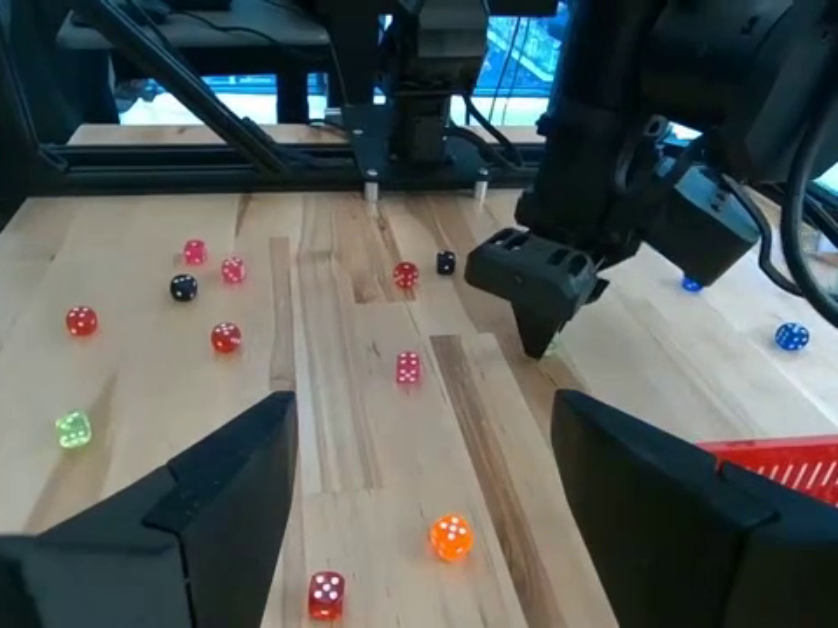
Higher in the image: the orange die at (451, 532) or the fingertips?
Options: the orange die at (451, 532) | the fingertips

the fingertips

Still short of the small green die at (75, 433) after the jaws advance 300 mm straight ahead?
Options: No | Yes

No

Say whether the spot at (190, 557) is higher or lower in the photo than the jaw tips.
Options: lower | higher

lower

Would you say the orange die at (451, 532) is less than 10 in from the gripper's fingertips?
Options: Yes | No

Yes

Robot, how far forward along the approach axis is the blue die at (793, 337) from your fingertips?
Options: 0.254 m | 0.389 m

0.254 m

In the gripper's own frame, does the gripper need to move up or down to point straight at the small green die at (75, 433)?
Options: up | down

down

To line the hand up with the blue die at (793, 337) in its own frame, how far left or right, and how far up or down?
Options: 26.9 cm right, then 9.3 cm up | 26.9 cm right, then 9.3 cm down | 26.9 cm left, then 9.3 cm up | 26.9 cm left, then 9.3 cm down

26.9 cm right, then 9.3 cm down

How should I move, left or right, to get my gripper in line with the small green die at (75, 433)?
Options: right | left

left

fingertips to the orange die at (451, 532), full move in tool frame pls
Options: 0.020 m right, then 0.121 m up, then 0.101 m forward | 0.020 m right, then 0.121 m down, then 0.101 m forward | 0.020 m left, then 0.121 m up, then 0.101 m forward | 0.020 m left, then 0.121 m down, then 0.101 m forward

0.020 m right, then 0.121 m down, then 0.101 m forward

